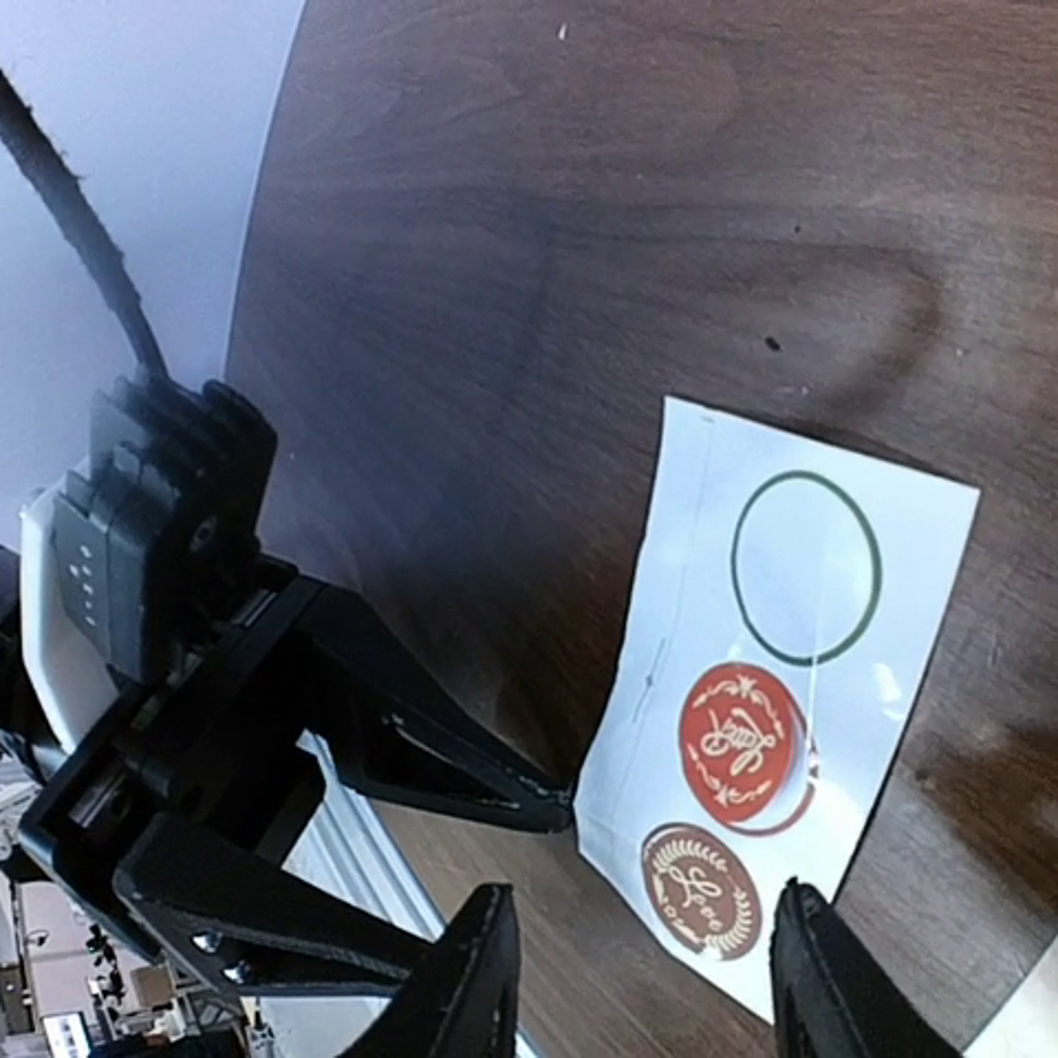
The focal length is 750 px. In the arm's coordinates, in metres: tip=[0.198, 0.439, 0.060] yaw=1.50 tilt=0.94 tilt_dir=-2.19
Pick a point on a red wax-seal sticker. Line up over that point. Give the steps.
Red wax-seal sticker: pixel (741, 732)
Going straight down, the gripper lands at: (835, 834)
Error right in the picture ≈ -0.021 m
Error up in the picture ≈ 0.017 m
Picture right, in the arm's axes = (cos(yaw), sin(yaw)) = (cos(1.50), sin(1.50)) = (0.071, 0.997)
Picture up, in the arm's axes = (-sin(yaw), cos(yaw)) = (-0.997, 0.071)
Move = error right * picture right + error up * picture up = -0.021 * (0.071, 0.997) + 0.017 * (-0.997, 0.071) = (-0.018, -0.020) m
Goal = tip + move = (0.198, 0.439) + (-0.018, -0.020) = (0.180, 0.419) m
Distance to move = sqrt((-0.018)^2 + (-0.020)^2) = 0.027 m
Lined up to begin with (within 0.02 m)? 0.027 >= 0.02, so no
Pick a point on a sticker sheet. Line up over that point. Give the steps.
Sticker sheet: pixel (801, 560)
Going straight down, the gripper lands at: (835, 834)
Error right in the picture ≈ -0.007 m
Error up in the picture ≈ 0.049 m
Picture right, in the arm's axes = (cos(yaw), sin(yaw)) = (cos(1.50), sin(1.50)) = (0.071, 0.997)
Picture up, in the arm's axes = (-sin(yaw), cos(yaw)) = (-0.997, 0.071)
Move = error right * picture right + error up * picture up = -0.007 * (0.071, 0.997) + 0.049 * (-0.997, 0.071) = (-0.049, -0.004) m
Goal = tip + move = (0.198, 0.439) + (-0.049, -0.004) = (0.149, 0.435) m
Distance to move = sqrt((-0.049)^2 + (-0.004)^2) = 0.049 m
Lined up to begin with (within 0.02 m)? 0.049 >= 0.02, so no
